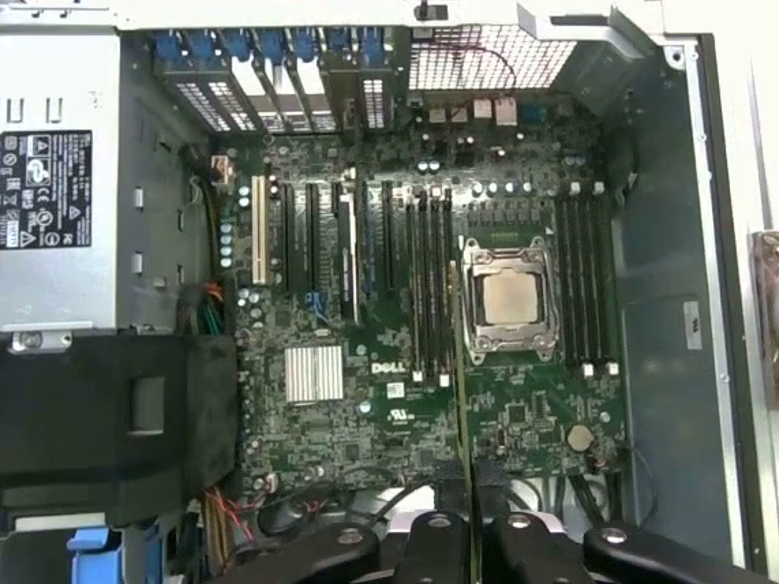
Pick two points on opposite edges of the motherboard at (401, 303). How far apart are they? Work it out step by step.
Real span ≈ 31.2 cm
Edges: (229, 320), (612, 283)
Apparent span = √((612 - 229)² + (320 - 283)²) = 385 px
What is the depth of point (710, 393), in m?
0.31
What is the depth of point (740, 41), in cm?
50.7
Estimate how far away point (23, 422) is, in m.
0.27
